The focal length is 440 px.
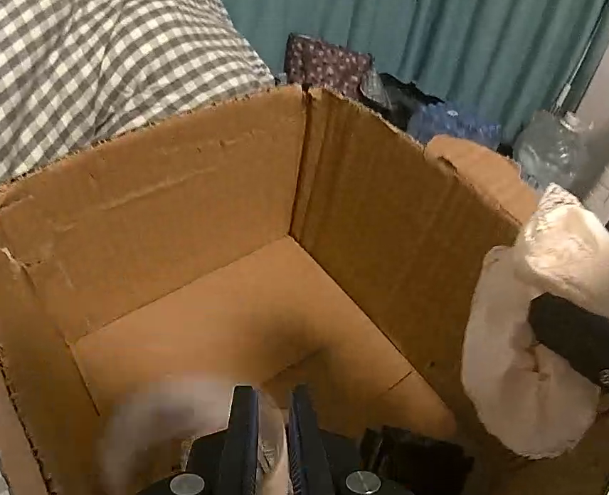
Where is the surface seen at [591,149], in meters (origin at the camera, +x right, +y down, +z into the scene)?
(1.046, -0.377, 1.320)

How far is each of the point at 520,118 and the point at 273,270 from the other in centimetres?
181.0

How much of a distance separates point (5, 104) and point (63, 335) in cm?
19.2

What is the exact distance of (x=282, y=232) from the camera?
0.376 m

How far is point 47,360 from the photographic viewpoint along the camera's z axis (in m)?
0.193

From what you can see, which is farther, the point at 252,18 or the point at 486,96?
the point at 486,96

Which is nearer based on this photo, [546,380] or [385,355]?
[546,380]

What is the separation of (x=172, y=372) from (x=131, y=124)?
22.5 cm

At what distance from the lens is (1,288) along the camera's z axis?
17.3cm

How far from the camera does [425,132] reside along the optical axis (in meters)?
1.561

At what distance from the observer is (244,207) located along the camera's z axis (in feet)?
1.063

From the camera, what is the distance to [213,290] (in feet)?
1.106

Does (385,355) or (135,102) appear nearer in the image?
(385,355)

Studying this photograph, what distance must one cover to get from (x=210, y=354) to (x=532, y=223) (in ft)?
0.799

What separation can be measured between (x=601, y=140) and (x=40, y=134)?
5.500ft

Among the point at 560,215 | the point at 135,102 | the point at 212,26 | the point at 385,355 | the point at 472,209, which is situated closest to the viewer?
the point at 560,215

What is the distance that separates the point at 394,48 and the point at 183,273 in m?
2.070

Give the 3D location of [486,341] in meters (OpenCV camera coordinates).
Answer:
(0.059, 0.029, 0.131)

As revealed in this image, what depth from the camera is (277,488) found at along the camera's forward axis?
0.132 meters

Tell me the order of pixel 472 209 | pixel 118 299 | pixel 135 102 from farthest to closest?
pixel 135 102
pixel 118 299
pixel 472 209

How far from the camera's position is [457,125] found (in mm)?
1535

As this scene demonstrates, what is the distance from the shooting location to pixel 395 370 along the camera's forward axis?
0.313 m

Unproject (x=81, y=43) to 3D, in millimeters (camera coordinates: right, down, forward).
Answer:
(-191, -187, 323)
